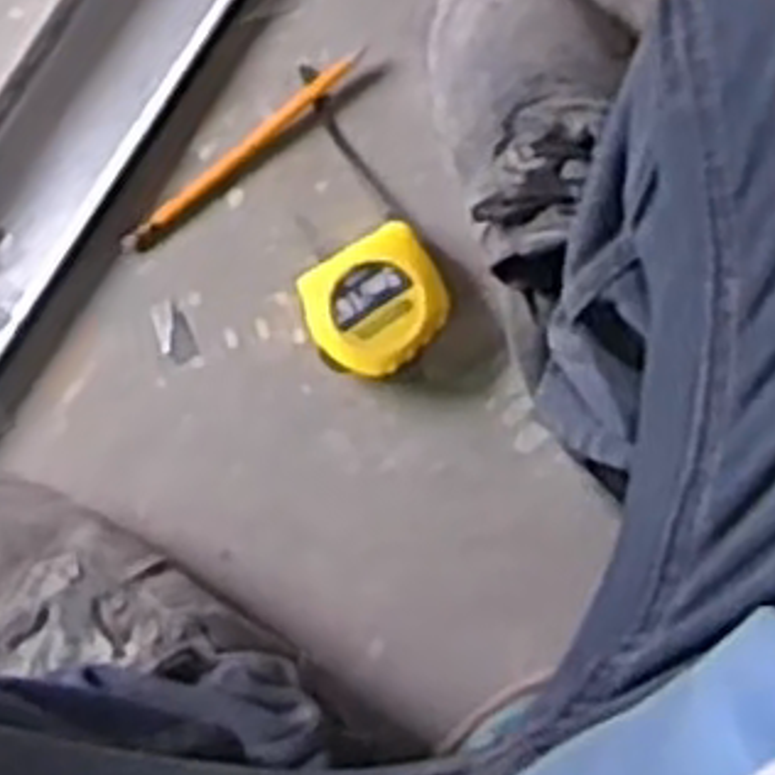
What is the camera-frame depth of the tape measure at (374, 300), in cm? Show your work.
Opposite edges: (312, 345), (439, 265)
True span parallel to the image plane ~ 7.8 cm
Apparent span = sqrt((439 - 312)**2 + (345 - 265)**2) = 150 px
Focal length ~ 1640 px
Distance = focal length * true span / apparent span = 1640 * 7.8 / 150 = 85.3 cm
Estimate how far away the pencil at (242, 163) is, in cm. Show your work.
Opposite edges: (130, 251), (359, 56)
True span parallel to the image plane ~ 15.7 cm
Apparent span = sqrt((359 - 130)**2 + (251 - 56)**2) = 301 px
Distance = focal length * true span / apparent span = 1640 * 15.7 / 301 = 85.5 cm
